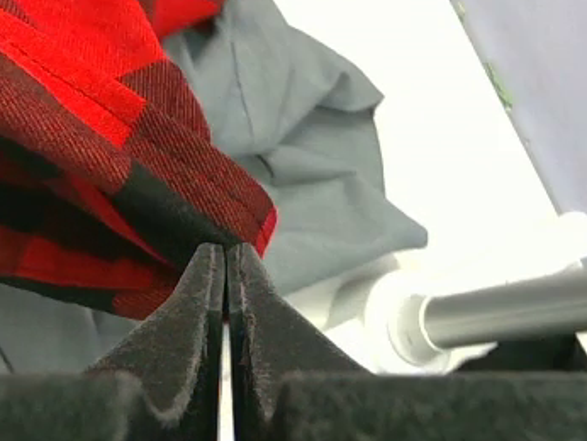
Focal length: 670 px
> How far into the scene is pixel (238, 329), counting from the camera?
about 3.8 inches
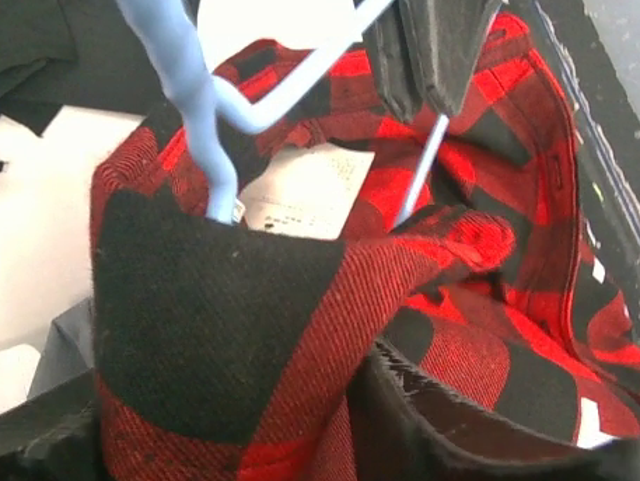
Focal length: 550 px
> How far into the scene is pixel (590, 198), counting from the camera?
about 15.6 inches
